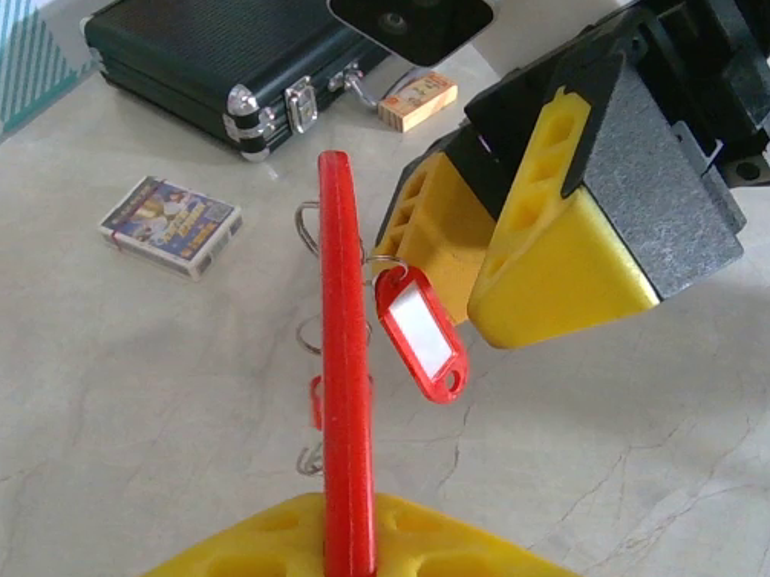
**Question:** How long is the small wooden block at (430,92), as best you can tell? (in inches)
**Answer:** 2.5 inches

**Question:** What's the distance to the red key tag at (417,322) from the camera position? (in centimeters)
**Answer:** 18.4 centimeters

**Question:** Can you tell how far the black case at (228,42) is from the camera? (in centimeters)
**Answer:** 45.1 centimeters

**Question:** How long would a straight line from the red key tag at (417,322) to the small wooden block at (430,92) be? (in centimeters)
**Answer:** 34.2 centimeters

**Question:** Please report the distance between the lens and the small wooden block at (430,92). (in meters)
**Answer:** 0.475 meters

